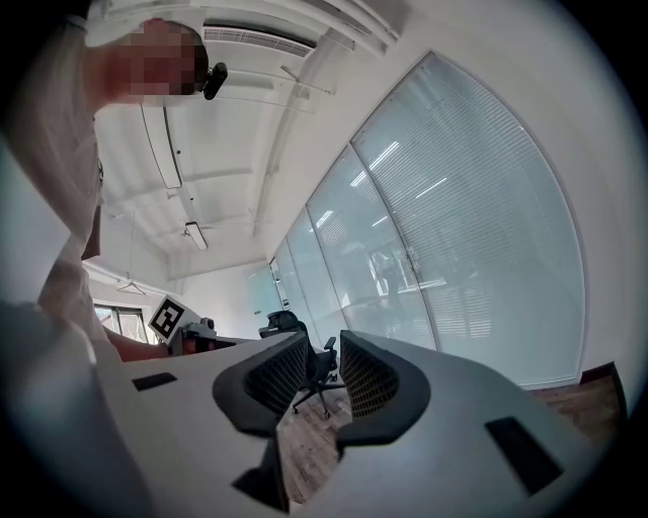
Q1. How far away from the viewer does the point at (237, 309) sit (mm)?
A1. 3944 millimeters

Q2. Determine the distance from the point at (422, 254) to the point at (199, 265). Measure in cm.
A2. 530.1 centimeters

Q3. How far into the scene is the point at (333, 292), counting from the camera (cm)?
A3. 205.4 centimeters

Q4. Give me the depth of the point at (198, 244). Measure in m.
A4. 2.871 meters

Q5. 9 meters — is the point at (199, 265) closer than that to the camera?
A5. yep

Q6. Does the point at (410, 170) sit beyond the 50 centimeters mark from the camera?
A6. yep

